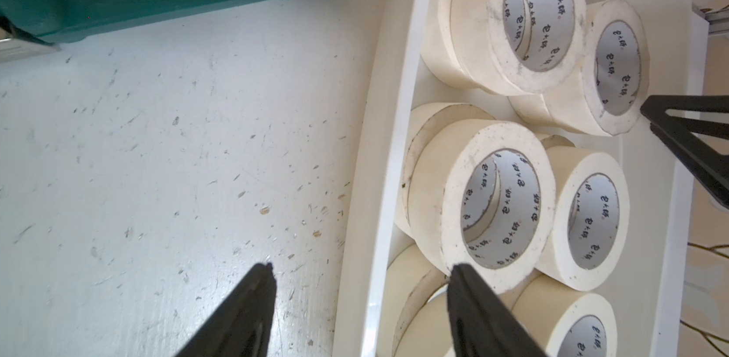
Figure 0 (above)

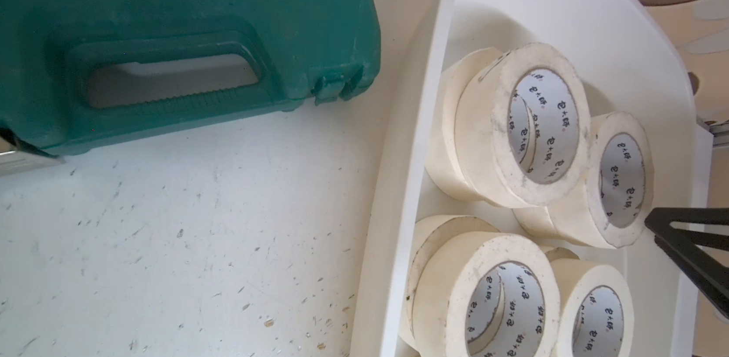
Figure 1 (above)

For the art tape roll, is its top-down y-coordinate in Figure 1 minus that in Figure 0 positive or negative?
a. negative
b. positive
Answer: b.
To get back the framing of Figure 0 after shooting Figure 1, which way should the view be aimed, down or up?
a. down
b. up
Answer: a.
